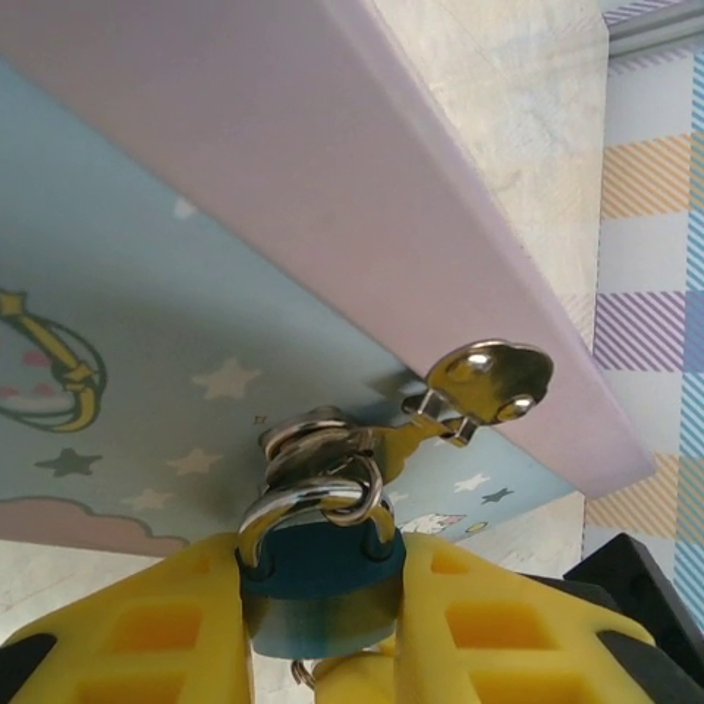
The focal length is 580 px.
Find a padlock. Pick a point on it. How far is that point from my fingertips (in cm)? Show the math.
Where the fingertips would meet: pixel (323, 571), depth ~ 9.3 cm
Padlock: pixel (319, 583), depth ~ 7.9 cm
Ahead = object depth - fingertip depth = 7.9 - 9.3 = -1.4 cm
Right of the fingertips ~ -0.1 cm
Down from the fingertips ~ -0.4 cm
Total distance = sqrt(ahead**2 + right**2 + down**2) = sqrt((-1.4)**2 + (-0.1)**2 + (-0.4)**2) = 1.5 cm
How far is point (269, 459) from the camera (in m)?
0.084
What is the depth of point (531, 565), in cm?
45.9
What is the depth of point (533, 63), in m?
0.436
